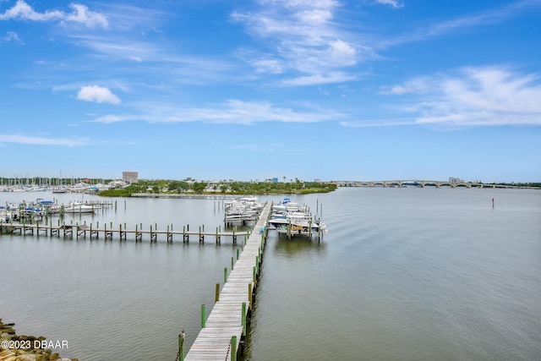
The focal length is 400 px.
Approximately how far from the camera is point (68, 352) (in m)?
16.2

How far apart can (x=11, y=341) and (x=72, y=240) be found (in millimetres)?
26874

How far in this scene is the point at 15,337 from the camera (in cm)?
1630

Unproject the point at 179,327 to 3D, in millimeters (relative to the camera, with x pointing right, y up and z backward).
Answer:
(-4228, -6843, -18516)

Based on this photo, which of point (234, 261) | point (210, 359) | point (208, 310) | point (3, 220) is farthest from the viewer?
point (3, 220)

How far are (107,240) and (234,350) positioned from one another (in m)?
31.2

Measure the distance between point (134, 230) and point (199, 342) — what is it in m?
31.4

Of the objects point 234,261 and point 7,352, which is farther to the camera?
point 234,261

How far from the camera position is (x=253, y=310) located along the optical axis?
68.9 ft

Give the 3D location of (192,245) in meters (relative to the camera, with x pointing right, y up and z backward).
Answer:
(-7.58, -6.31, -38.59)

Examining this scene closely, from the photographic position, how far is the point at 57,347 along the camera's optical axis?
655 inches

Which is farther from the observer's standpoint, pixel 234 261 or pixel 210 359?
pixel 234 261

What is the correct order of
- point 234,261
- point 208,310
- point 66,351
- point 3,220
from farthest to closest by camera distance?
point 3,220, point 234,261, point 208,310, point 66,351

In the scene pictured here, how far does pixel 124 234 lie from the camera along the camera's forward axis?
43.2 metres

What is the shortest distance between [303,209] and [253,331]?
4306cm

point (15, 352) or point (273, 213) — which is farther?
point (273, 213)

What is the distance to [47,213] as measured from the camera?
207 feet

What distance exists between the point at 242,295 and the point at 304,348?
4252 mm

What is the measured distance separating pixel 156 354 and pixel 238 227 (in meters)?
36.4

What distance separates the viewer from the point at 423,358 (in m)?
16.5

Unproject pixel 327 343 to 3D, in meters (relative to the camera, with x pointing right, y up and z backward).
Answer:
(2.52, -7.19, -17.55)

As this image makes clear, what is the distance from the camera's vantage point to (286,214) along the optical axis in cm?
5134

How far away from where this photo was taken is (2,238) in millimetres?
41469
